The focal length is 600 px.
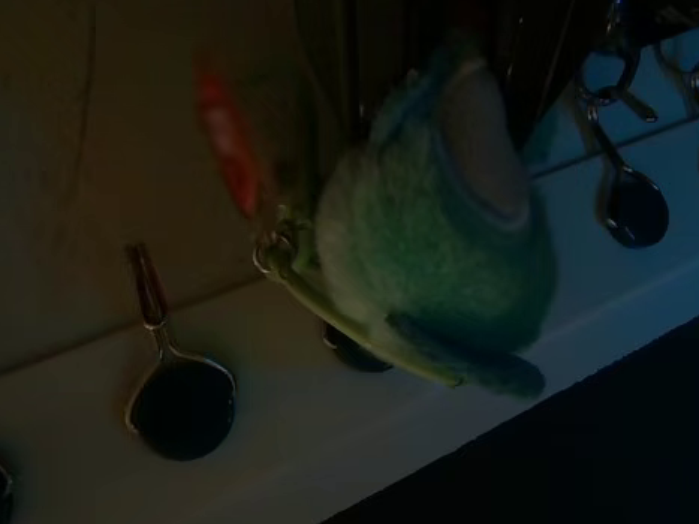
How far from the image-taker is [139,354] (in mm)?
116

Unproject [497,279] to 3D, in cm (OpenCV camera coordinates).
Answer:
(1.7, 0.2, 6.9)

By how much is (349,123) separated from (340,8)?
13 millimetres

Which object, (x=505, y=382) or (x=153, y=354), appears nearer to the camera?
(x=505, y=382)

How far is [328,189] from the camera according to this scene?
0.083 metres

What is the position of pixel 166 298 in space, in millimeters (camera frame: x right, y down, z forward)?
(-35, 7, 118)

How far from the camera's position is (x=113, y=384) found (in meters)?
0.115

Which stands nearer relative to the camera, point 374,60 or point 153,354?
point 374,60

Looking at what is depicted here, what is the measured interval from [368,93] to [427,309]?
2.7 cm

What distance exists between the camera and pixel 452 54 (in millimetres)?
70

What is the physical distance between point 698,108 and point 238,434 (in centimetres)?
14.3

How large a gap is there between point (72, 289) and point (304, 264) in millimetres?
51

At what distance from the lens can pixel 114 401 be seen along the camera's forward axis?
0.115 m

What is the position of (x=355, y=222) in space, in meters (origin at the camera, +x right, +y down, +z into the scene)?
(0.001, -0.005, 0.075)

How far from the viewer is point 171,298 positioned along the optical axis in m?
0.118

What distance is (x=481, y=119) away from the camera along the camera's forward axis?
6.8cm

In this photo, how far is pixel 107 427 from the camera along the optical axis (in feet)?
0.374

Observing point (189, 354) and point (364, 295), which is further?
point (189, 354)

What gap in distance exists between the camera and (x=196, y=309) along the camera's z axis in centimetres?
11.8
